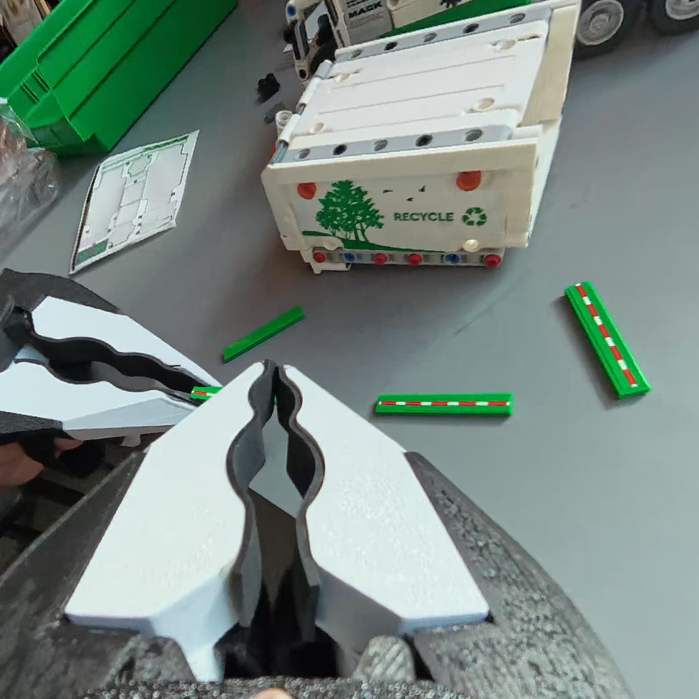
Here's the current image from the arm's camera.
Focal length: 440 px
> Distance from camera: which is greater, the plain green tile near (x=263, y=334) or the printed sheet near (x=134, y=198)?
The printed sheet
> depth of the point at (x=99, y=559)
Round it.
6 cm
> From where this photo was taken, how far away is the point at (x=207, y=473)? Round it.
8 cm
> What's the distance to the point at (x=590, y=609) from the camera position? Round it.
12 cm
